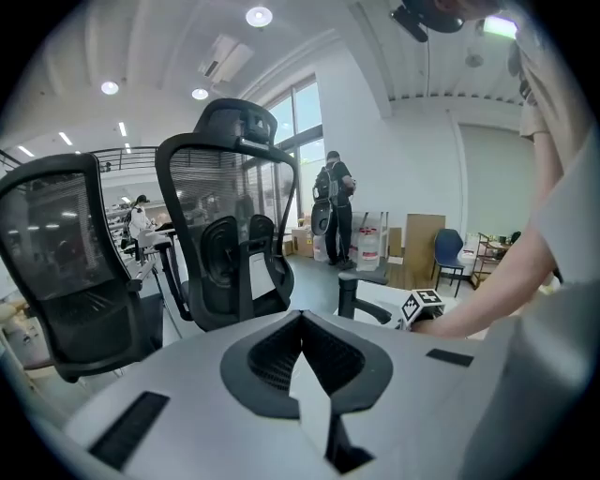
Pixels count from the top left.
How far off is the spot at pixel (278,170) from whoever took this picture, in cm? 50.9 cm.
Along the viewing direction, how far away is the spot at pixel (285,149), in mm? 3406 mm.
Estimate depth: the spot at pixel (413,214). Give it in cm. 178.8 cm.
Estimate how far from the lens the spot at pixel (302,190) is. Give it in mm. 3452 mm.
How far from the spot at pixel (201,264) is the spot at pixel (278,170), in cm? 44.1 cm.
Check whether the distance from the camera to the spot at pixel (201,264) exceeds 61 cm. No.
